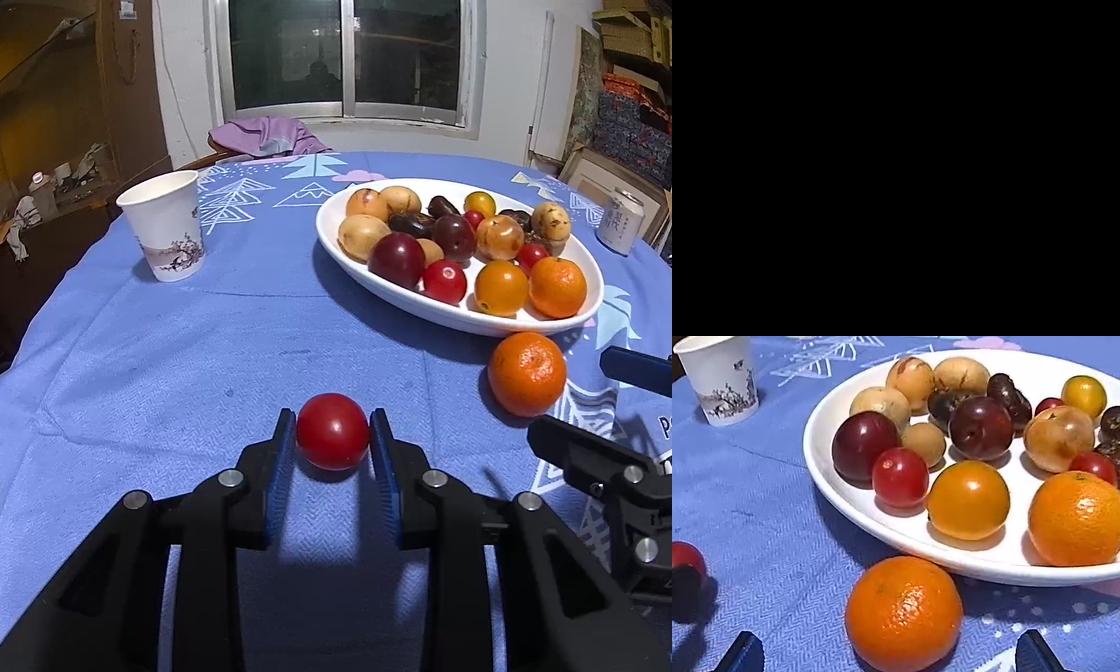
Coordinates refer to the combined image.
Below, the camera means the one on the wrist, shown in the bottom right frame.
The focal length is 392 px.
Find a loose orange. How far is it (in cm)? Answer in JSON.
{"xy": [903, 615], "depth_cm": 13.1}
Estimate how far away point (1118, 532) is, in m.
0.144
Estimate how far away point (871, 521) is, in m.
0.161
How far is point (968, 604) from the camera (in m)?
0.174
